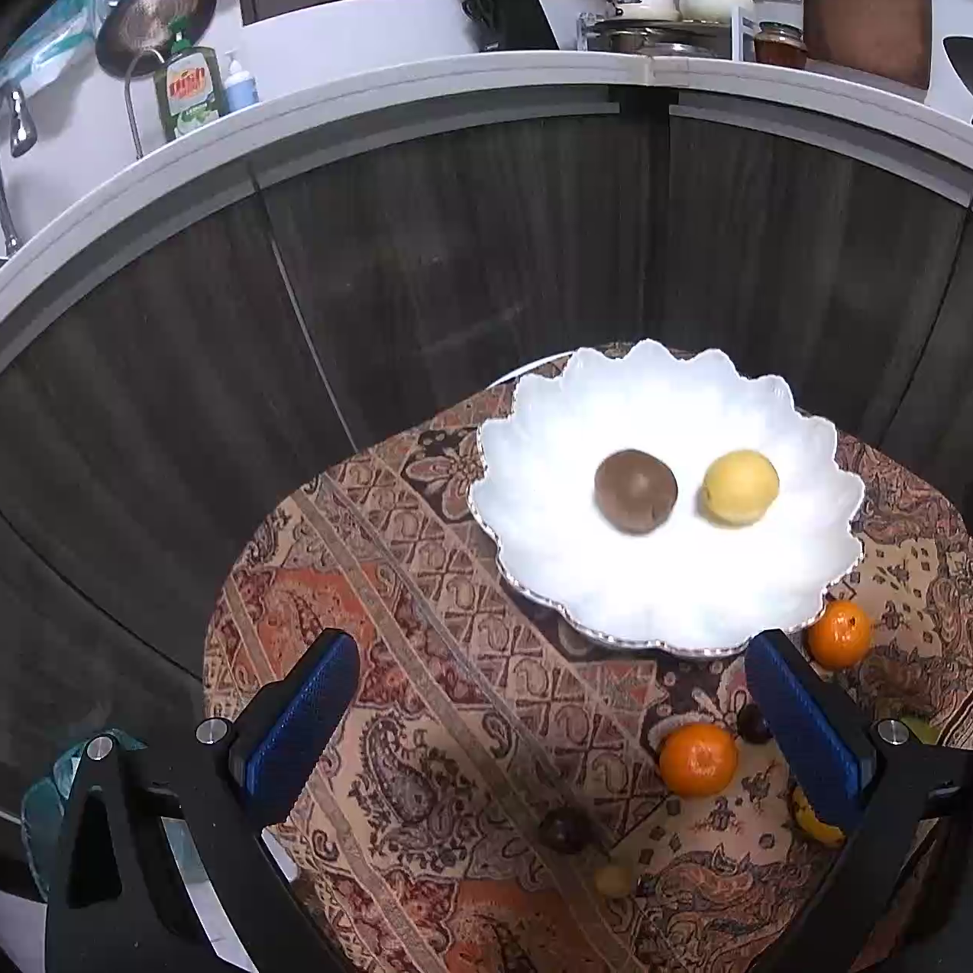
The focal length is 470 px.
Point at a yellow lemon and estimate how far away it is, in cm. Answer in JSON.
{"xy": [739, 486], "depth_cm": 31.2}
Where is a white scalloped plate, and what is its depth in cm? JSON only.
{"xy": [711, 606], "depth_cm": 30.9}
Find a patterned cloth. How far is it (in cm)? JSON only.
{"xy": [421, 667], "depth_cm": 29.8}
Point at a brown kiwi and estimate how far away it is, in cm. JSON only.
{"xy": [635, 490], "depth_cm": 32.4}
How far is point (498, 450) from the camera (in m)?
0.346
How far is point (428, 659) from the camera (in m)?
0.302
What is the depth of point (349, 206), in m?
0.328
